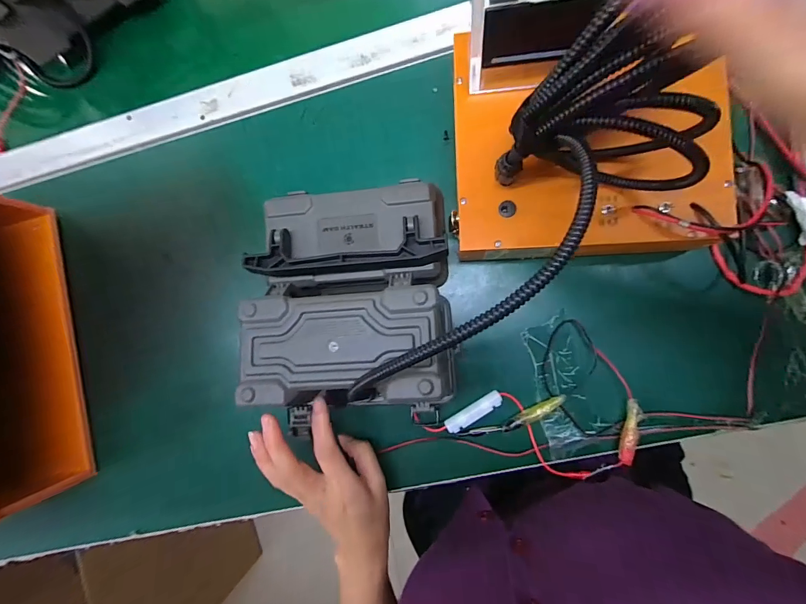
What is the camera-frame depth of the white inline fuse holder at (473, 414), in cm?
33.7
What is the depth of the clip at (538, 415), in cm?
33.4
